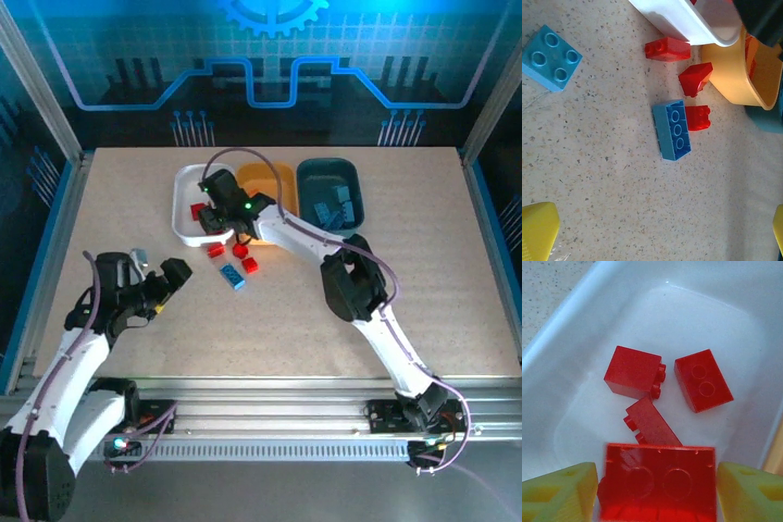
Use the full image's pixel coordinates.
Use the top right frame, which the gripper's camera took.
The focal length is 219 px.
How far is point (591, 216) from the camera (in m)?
0.198
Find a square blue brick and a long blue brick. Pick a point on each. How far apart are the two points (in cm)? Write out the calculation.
Square blue brick: at (547, 56), depth ≈ 14.5 cm
Long blue brick: at (673, 131), depth ≈ 24.1 cm
Offset across the image ≈ 10.2 cm
Depth offset = 24.1 - 14.5 = 9.6 cm
Total distance = √(offset across the image² + depth offset²) = √(10.2² + 9.6²) = 14.0 cm
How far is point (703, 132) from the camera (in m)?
0.324
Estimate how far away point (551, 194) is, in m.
0.171
